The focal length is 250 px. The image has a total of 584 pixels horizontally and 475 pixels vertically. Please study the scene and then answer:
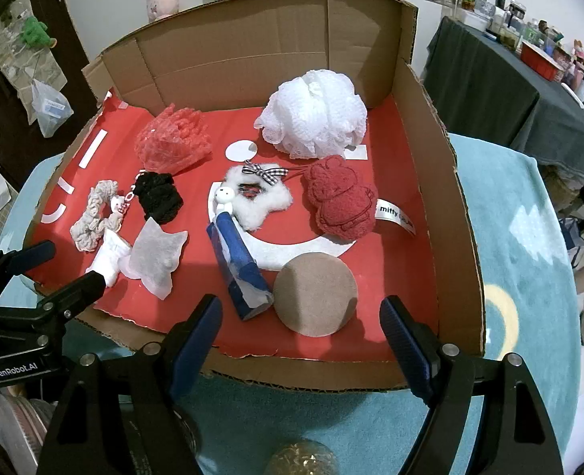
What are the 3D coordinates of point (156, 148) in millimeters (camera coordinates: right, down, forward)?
(-120, -77, 184)

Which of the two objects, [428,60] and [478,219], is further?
[428,60]

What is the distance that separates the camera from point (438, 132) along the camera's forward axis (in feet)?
0.390

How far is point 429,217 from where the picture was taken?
0.140 m

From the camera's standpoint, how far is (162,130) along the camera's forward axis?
175 millimetres

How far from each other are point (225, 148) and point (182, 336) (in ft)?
0.651

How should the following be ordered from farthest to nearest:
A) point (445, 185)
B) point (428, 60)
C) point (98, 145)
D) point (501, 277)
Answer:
point (428, 60), point (98, 145), point (501, 277), point (445, 185)

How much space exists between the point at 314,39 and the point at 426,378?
0.856ft

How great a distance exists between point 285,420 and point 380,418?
5.9 centimetres

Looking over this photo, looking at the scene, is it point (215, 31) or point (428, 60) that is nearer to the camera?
point (215, 31)

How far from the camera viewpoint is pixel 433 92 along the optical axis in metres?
0.789

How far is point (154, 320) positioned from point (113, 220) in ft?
0.363

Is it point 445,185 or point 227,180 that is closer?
point 445,185

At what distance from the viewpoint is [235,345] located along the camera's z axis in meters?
0.141

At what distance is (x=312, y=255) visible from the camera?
162mm

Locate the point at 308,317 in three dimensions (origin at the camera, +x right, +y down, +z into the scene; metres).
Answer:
(0.010, 0.049, 0.144)

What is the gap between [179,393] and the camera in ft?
0.199

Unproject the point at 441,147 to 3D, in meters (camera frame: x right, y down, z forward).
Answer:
(0.086, -0.051, 0.116)

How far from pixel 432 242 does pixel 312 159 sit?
0.413 feet

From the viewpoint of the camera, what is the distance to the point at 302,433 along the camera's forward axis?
0.388 ft

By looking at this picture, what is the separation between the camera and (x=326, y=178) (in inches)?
6.42

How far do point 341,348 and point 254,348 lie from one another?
0.053 m

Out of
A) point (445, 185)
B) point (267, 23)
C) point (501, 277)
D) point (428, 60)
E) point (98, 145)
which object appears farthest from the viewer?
point (428, 60)
